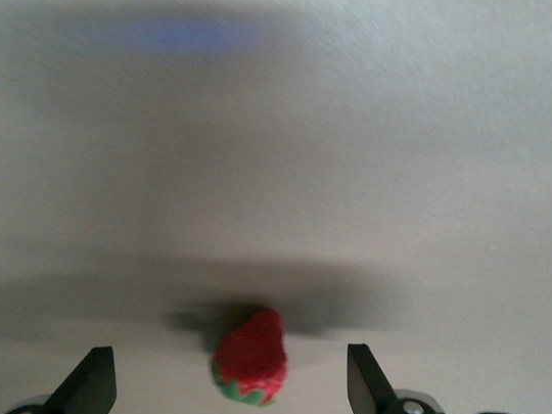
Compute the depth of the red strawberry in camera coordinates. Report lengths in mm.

Its depth is about 152 millimeters.

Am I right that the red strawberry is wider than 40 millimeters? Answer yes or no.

no

